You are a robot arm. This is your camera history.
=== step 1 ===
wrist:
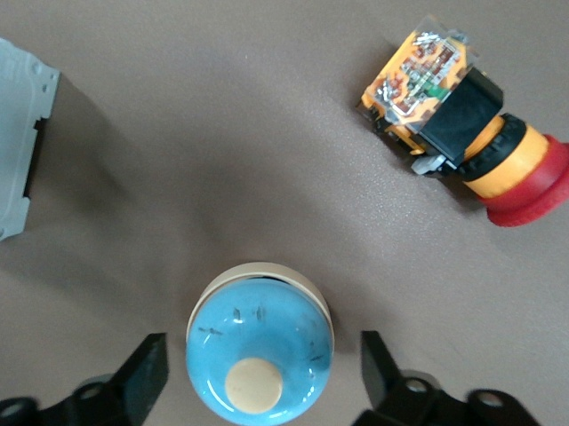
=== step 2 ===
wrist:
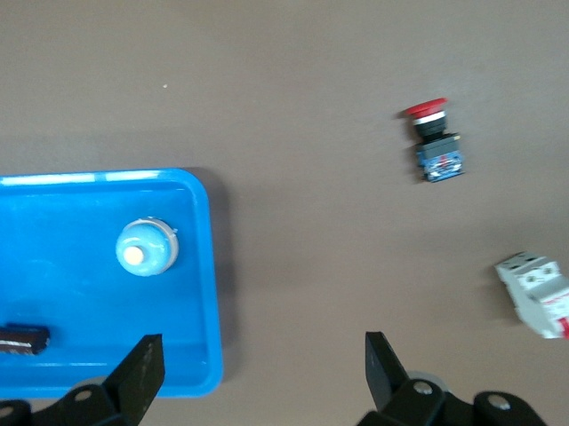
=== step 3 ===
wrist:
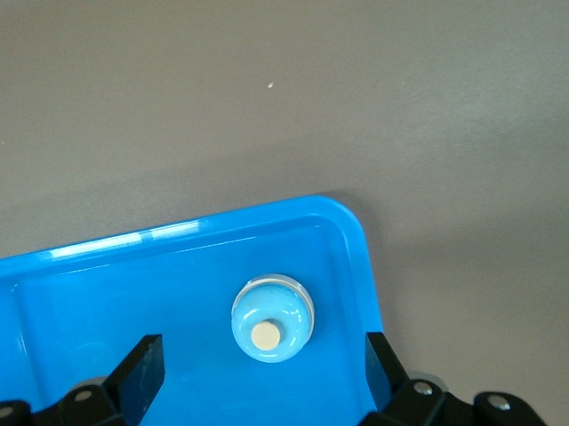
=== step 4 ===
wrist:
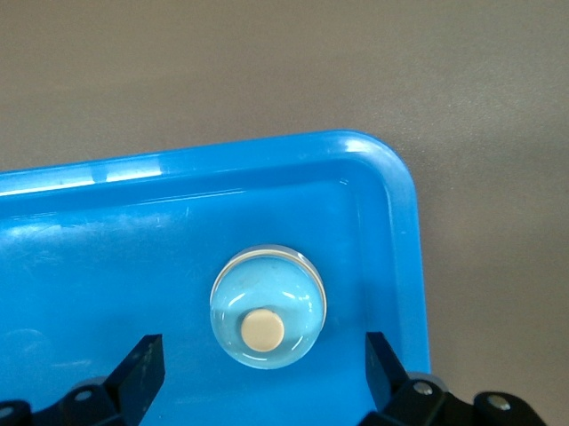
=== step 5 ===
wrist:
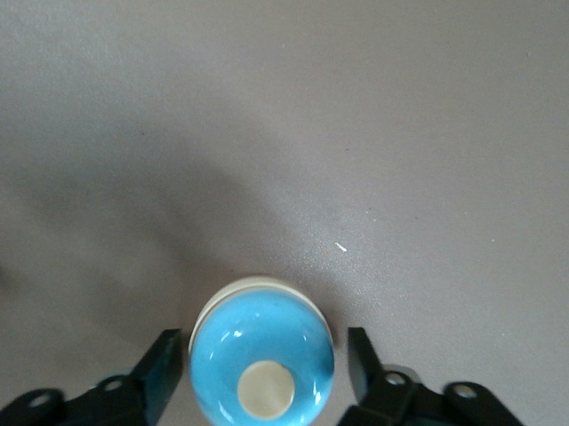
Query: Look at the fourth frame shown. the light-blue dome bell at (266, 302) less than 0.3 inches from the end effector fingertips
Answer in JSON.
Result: {"answer": false}
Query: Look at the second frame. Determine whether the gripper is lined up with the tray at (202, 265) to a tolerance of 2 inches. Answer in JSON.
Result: {"answer": false}
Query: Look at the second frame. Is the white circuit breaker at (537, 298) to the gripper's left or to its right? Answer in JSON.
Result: {"answer": "right"}
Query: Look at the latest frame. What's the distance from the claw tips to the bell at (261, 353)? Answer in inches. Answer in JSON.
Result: {"answer_in": 1.6}
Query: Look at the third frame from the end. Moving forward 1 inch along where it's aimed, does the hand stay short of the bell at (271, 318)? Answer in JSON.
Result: {"answer": true}
